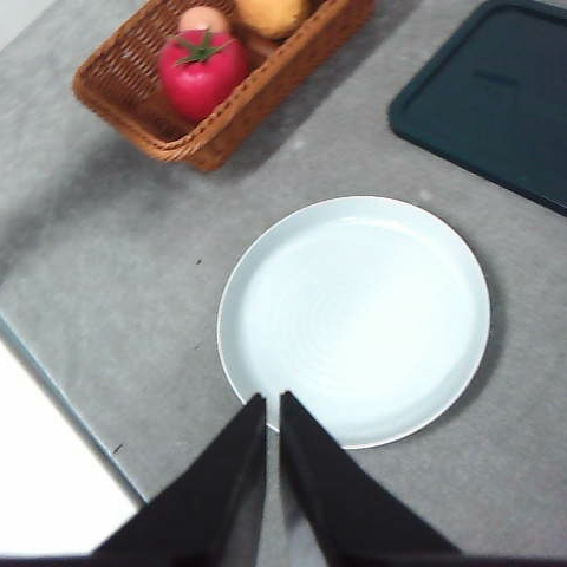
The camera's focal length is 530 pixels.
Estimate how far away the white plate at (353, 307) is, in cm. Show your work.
Physical span ≈ 18.4 cm
Edges: (227, 286), (482, 352)
Apparent span = sqrt((482 - 227)^2 + (352 - 286)^2) = 263 px
Depth = focal length * physical span / apparent span = 530 * 18.4 / 263 = 37.1 cm
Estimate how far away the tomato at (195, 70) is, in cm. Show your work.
Physical span ≈ 7.9 cm
Edges: (168, 98), (230, 36)
Apparent span = sqrt((230 - 168)^2 + (98 - 36)^2) = 88 px
Depth = focal length * physical span / apparent span = 530 * 7.9 / 88 = 47.6 cm
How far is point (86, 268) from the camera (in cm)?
48.2
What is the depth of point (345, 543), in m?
0.068
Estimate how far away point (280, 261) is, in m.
0.411
